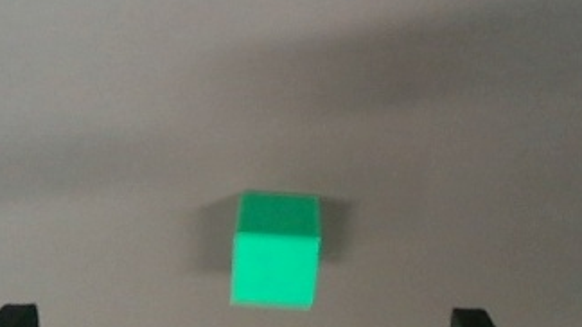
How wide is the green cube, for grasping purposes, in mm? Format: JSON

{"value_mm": 33}

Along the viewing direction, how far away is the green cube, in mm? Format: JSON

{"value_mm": 277}

